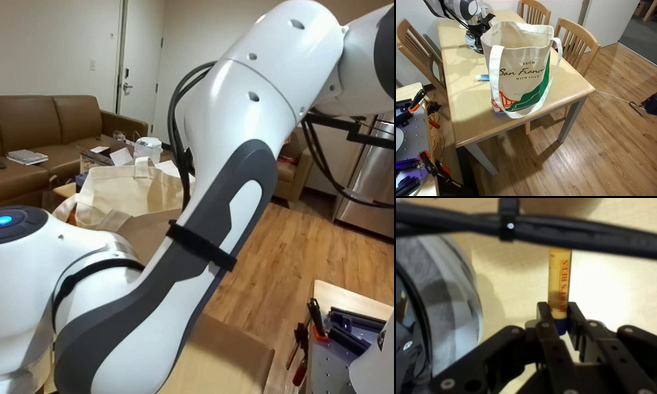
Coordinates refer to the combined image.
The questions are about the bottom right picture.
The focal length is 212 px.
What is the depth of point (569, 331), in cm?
16.4
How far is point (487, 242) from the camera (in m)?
0.238
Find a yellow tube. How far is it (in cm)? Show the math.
Pixel: (559, 276)
Edge pixels: (548, 290), (568, 292)
Size in the image = sqrt((568 - 548)^2 + (292 - 290)^2) = 20 px
Real size: about 1.5 cm
Depth = focal length * real size / size in the image = 212 * 1.5 / 20 = 15.9 cm
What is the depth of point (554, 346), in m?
0.100
